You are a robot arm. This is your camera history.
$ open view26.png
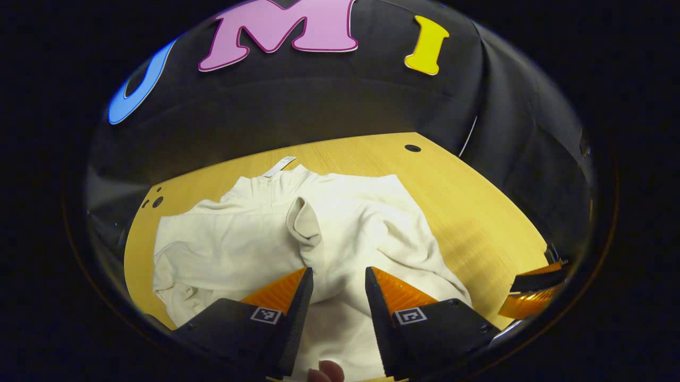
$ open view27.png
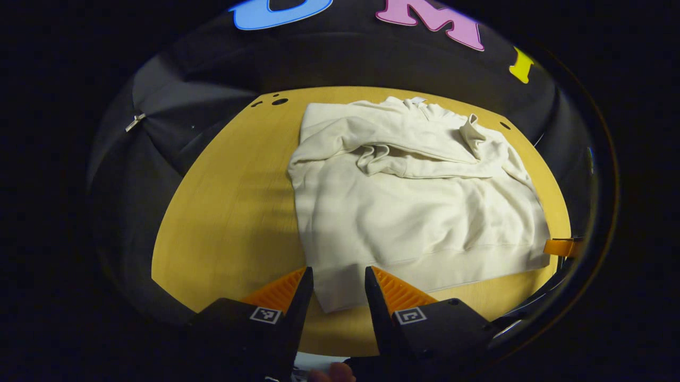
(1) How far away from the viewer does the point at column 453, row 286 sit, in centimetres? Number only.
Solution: 13.2
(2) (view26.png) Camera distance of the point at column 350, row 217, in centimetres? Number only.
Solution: 27.1
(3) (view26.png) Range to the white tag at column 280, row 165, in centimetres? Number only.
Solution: 41.4
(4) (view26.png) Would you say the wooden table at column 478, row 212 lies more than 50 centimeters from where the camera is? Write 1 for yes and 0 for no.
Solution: 0
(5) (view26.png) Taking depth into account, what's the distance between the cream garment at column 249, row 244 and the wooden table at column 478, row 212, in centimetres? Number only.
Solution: 44.7
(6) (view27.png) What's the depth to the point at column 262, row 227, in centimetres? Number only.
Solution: 20.3
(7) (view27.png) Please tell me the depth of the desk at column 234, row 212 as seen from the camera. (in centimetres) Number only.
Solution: 22.0
